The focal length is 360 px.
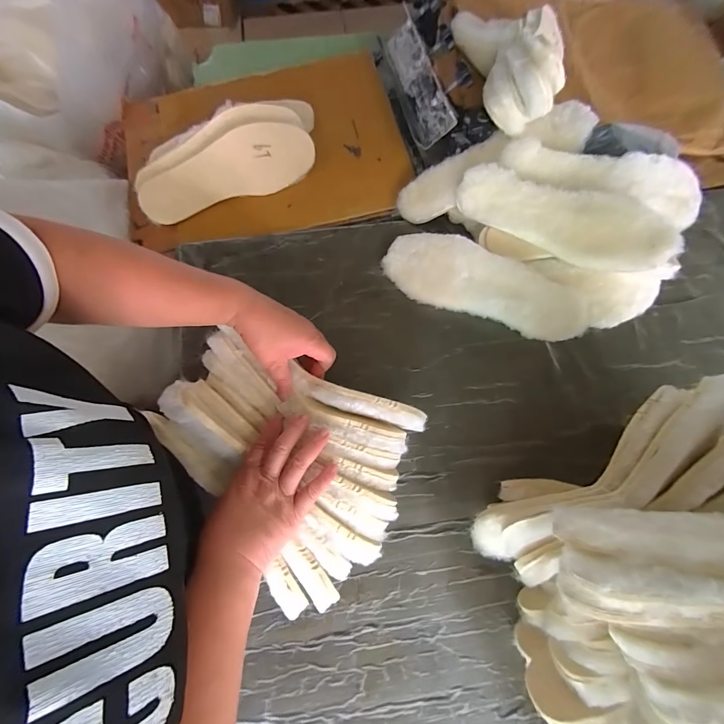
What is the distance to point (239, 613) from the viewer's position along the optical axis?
29.5 centimetres

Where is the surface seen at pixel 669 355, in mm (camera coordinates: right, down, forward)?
(450, -10, 521)

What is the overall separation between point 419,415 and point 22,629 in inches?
13.24

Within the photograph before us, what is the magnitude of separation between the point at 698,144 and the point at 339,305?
65.3 cm

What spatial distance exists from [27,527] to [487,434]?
0.465 metres

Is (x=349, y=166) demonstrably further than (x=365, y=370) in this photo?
Yes

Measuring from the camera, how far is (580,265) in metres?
0.470

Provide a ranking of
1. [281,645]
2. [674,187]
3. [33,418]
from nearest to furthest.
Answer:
[33,418]
[281,645]
[674,187]

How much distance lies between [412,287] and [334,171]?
0.256m

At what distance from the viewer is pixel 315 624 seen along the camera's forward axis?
1.411 ft

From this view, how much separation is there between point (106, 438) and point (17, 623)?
3.73 inches

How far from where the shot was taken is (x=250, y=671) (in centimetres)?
41.4

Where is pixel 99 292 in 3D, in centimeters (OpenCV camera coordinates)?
(-24.7, -6.5, 33.4)

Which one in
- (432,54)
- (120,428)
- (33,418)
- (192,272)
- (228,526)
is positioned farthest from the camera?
(432,54)

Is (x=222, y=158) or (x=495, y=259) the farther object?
(x=222, y=158)

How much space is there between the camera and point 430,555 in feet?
1.495

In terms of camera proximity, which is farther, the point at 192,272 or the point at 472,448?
the point at 472,448

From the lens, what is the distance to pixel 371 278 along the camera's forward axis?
1.771 feet

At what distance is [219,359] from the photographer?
437 mm

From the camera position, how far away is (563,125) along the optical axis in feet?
1.673

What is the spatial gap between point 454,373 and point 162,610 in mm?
413

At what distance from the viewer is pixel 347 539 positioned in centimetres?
37.5

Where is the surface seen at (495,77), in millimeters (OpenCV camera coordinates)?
(178, -379, 473)
